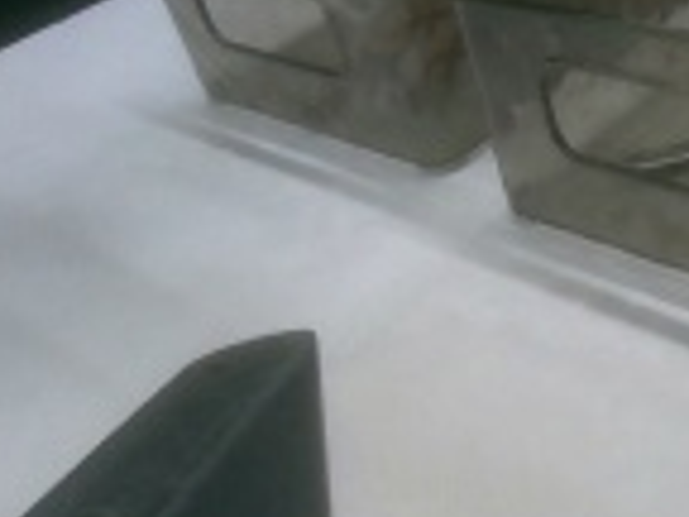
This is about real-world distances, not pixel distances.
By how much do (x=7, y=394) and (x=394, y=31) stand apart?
15.9cm

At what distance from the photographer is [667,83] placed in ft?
0.807

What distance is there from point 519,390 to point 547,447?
0.074ft

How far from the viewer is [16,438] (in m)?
0.318

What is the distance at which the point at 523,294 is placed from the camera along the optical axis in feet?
0.986

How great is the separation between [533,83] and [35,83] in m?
0.310

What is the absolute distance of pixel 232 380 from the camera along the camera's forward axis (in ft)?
0.291

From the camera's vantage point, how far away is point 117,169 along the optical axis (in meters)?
0.437

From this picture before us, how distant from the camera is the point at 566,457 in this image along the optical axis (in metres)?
0.245

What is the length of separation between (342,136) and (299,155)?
0.70 inches

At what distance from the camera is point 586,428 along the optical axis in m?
0.250

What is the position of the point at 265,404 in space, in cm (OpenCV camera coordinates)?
(-0.6, 1.1, 8.4)

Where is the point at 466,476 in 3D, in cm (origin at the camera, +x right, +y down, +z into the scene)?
(3.0, 5.3, 25.1)

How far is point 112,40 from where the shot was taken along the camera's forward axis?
551 mm

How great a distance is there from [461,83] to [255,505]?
28.8 cm

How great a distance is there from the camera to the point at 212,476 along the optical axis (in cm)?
7.6

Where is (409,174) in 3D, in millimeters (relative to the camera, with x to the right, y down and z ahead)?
(24, -29, 373)
